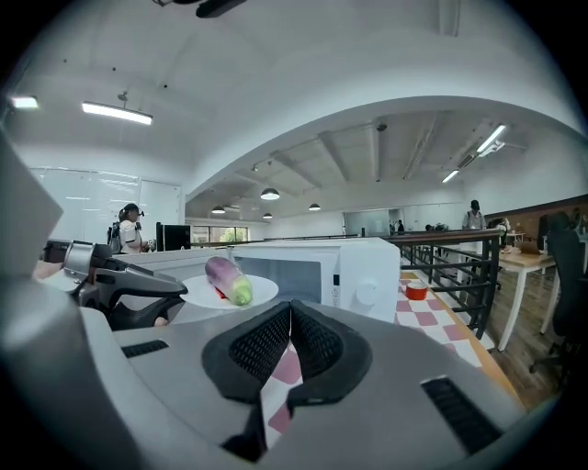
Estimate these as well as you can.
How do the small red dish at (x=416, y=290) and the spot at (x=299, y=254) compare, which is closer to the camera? the spot at (x=299, y=254)
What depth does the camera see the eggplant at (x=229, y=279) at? approximately 16.0 centimeters
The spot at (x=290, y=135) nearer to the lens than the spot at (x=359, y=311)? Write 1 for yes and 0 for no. 0
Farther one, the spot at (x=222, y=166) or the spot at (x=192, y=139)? the spot at (x=192, y=139)
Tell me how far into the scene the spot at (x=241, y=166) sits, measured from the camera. approximately 194.5 centimeters
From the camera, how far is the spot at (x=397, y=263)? approximately 18.1 centimeters
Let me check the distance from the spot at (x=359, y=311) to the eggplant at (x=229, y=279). approximately 21.3 centimeters
